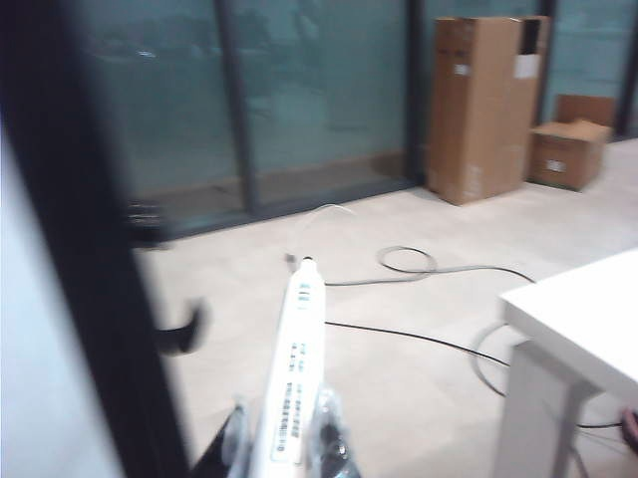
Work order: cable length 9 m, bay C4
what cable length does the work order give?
The work order gives a cable length of 9 m.
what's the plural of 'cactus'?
The plural of 'cactus' is 'cacti' or 'cactuses'.
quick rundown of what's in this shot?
A long white labelled object points into a room with loose cables on a pale floor, cardboard boxes by glass panels and the corner of a white table on the right.
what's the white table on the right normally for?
working at or putting things on
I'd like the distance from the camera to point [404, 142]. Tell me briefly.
Roughly 2.66 m.
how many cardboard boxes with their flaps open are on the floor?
There is one open cardboard box.
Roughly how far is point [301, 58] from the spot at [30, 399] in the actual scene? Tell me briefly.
About 2.21 m.
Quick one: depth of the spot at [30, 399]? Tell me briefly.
I'd estimate 0.20 m.
